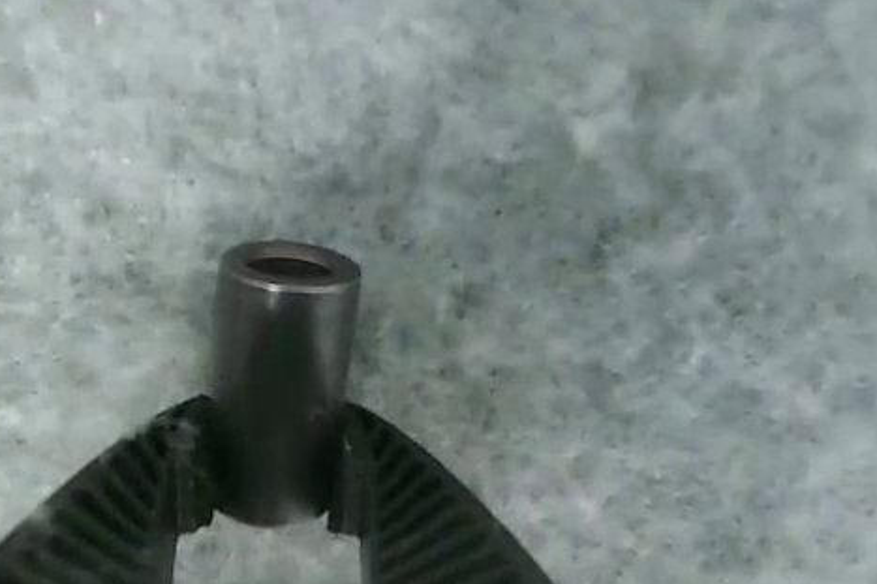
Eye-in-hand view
(1) From this photo, how wide is the black sleeve (centimeters)? Reply in plain English.
Solution: Roughly 1.8 cm.
(2) The black sleeve, length end to end (centimeters)? Reply in plain English.
Solution: 3.9 cm end to end.
